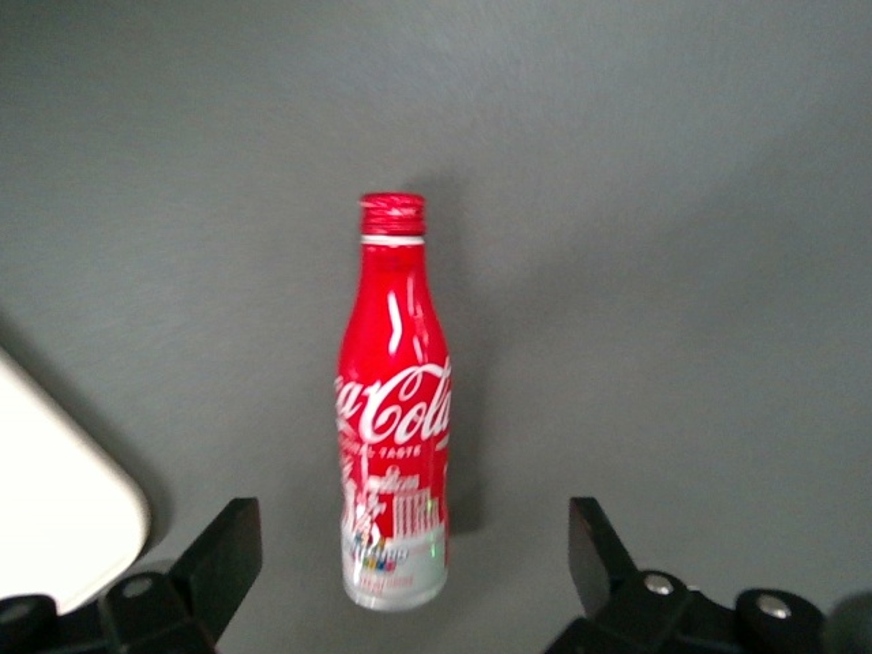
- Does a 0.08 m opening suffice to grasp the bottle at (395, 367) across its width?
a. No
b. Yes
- b. Yes
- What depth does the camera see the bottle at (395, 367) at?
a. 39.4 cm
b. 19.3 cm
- b. 19.3 cm
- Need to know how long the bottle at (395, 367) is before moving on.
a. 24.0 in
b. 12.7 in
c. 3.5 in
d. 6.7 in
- d. 6.7 in
